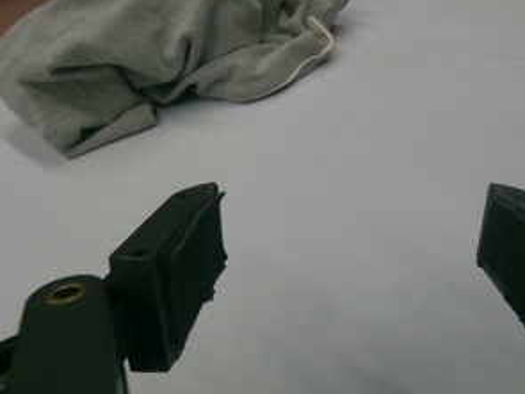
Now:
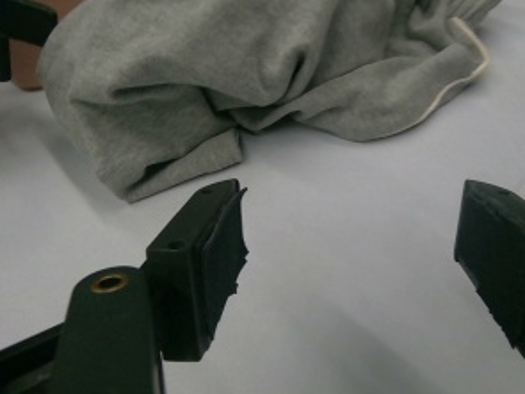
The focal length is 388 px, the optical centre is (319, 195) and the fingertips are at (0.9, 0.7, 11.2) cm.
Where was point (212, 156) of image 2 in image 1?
[132, 120]
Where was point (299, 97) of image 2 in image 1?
[193, 72]
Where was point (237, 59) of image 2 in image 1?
[142, 45]
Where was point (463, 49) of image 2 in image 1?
[311, 34]
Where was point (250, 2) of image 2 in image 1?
[148, 6]
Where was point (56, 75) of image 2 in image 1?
[4, 70]
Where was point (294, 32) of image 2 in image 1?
[182, 25]
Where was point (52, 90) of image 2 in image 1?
[2, 82]
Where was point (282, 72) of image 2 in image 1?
[176, 53]
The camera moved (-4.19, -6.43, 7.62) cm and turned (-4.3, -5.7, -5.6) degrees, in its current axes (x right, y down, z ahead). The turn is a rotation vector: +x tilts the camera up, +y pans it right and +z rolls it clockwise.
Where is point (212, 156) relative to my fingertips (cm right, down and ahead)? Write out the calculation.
In image 1: (132, 120)
Lens distortion: small
Without the rotation = (132, 120) rotated by (4.3, 5.7, 5.6) degrees = (184, 77)
Parallax in y = 77 − 156 = -79 px
Pixels from centre = 77 − 195 = -118 px
Depth = (focal length × move down − pixels from centre × move ahead) / parallax = (388 × (-6.43) − (-118) × 7.62) / (-79) = (-2494.84 − (-899.16)) / (-79) = -1595.68 / (-79) = 20.2 cm
Right of the camera = (x − centre x) × depth / focal length = (212 − 319) × 20.2 / 388 = -5.6 cm
Down from the camera = (y − centre y) × depth / focal length = (156 − 195) × 20.2 / 388 = -2.0 cm
Offset = (right, down, depth) − fingertips = (-5.6, -2.0, 20.2) − (0.9, 0.7, 11.2) = (-6.5, -2.7, 9.0) cm
Between the fingers? no
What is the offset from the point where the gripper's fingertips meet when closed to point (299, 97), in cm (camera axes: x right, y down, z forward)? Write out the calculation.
In image 1: (193, 72)
Lens distortion: small
Without the rotation = (193, 72) rotated by (4.3, 5.7, 5.6) degrees = (245, 33)
Parallax in y = 33 − 97 = -64 px
Pixels from centre = 33 − 195 = -162 px
Depth = (focal length × move down − pixels from centre × move ahead) / parallax = (388 × (-6.43) − (-162) × 7.62) / (-64) = (-2494.84 − (-1234.44)) / (-64) = -1260.4 / (-64) = 19.7 cm
Right of the camera = (x − centre x) × depth / focal length = (299 − 319) × 19.7 / 388 = -1.0 cm
Down from the camera = (y − centre y) × depth / focal length = (97 − 195) × 19.7 / 388 = -5.0 cm
Offset = (right, down, depth) − fingertips = (-1.0, -5.0, 19.7) − (0.9, 0.7, 11.2) = (-1.9, -5.7, 8.5) cm
Between the fingers? no
